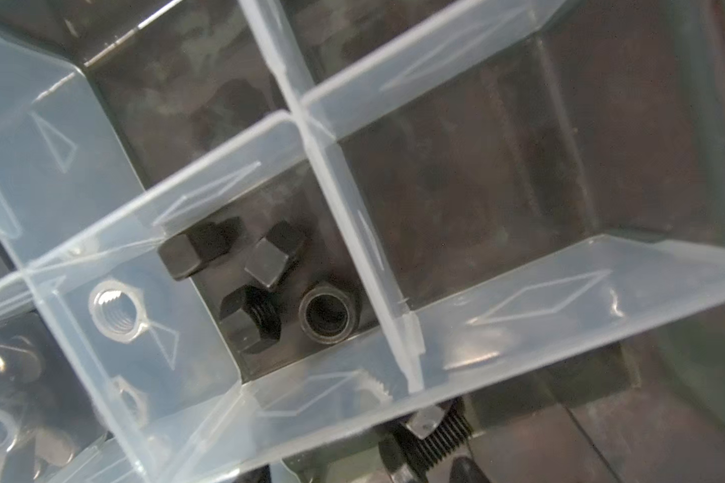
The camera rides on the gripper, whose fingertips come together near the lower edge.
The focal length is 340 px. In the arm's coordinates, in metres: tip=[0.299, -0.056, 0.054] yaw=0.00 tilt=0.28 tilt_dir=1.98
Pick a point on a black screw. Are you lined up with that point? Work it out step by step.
Black screw: pixel (424, 447)
Where the gripper would land: (372, 385)
Gap right in the picture ≈ 0.021 m
Gap up in the picture ≈ -0.013 m
Picture right, in the arm's axes = (cos(yaw), sin(yaw)) = (cos(0.00), sin(0.00)) = (1.000, 0.000)
Picture up, in the arm's axes = (-sin(yaw), cos(yaw)) = (0.000, 1.000)
Move = gap right × picture right + gap up × picture up = 0.021 × (1.000, 0.000) + (-0.013) × (0.000, 1.000) = (0.021, -0.013) m
New position = tip + move = (0.299, -0.056) + (0.021, -0.013) = (0.320, -0.069) m
Distance to move = √(0.021² + (-0.013)²) = 0.025 m
Lined up (within 0.02 m)? 0.025 ≥ 0.02, so no
